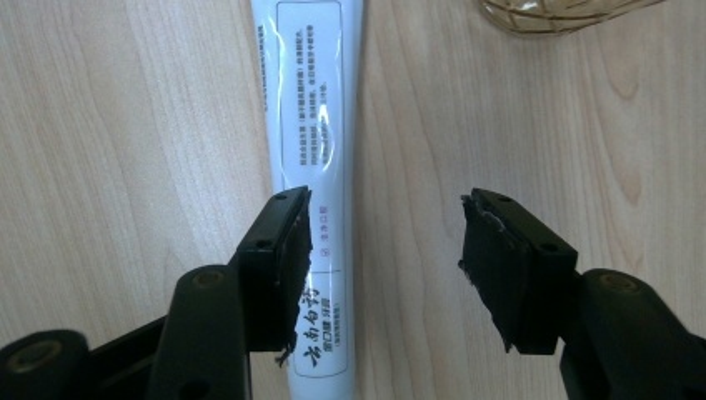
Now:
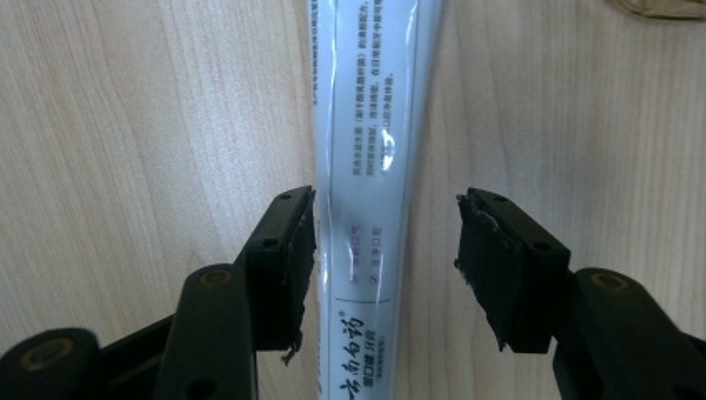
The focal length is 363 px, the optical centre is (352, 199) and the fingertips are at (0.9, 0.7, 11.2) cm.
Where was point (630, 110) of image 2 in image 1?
[523, 104]
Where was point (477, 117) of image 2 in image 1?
[402, 116]
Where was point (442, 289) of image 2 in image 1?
[391, 267]
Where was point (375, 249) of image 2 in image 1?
[323, 225]
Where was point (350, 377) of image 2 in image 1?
[311, 344]
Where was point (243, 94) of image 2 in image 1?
[208, 109]
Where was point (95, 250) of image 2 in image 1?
[79, 255]
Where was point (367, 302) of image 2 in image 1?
[321, 272]
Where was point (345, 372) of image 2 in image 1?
[307, 339]
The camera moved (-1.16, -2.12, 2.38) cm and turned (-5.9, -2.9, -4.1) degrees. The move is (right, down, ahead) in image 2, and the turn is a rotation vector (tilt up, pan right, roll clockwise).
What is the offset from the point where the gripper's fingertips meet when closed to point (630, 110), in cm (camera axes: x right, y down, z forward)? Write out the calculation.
Match in image 1: (523, 104)
Lens distortion: small
Without the rotation = (523, 104) rotated by (5.9, 2.9, 4.1) degrees = (560, 74)
Disparity in x = 560 - 630 = -70 px
Pixels from centre = 560 - 352 = 208 px
Depth = (focal length * move right - pixels from centre * move ahead) / disparity = (363 * (-1.16) - 208 * 2.38) / (-70) = (-421.08 - 495.04) / (-70) = -916.12 / (-70) = 13.1 cm
Right of the camera = (x - centre x) * depth / focal length = (630 - 352) * 13.1 / 363 = 10.0 cm
Down from the camera = (y - centre y) * depth / focal length = (110 - 199) * 13.1 / 363 = -3.2 cm
From the fingertips = (right, down, depth) - fingertips = (10.0, -3.2, 13.1) - (0.9, 0.7, 11.2) = (9.1, -3.9, 1.9) cm
Between the fingers? no
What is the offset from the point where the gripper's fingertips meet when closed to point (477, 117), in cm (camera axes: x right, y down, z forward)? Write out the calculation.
Match in image 1: (402, 116)
Lens distortion: small
Without the rotation = (402, 116) rotated by (5.9, 2.9, 4.1) degrees = (430, 79)
Disparity in x = 430 - 477 = -47 px
Pixels from centre = 430 - 352 = 78 px
Depth = (focal length * move right - pixels from centre * move ahead) / disparity = (363 * (-1.16) - 78 * 2.38) / (-47) = (-421.08 - 185.64) / (-47) = -606.72 / (-47) = 12.9 cm
Right of the camera = (x - centre x) * depth / focal length = (477 - 352) * 12.9 / 363 = 4.4 cm
Down from the camera = (y - centre y) * depth / focal length = (117 - 199) * 12.9 / 363 = -2.9 cm
From the fingertips = (right, down, depth) - fingertips = (4.4, -2.9, 12.9) - (0.9, 0.7, 11.2) = (3.5, -3.6, 1.7) cm
Between the fingers? no
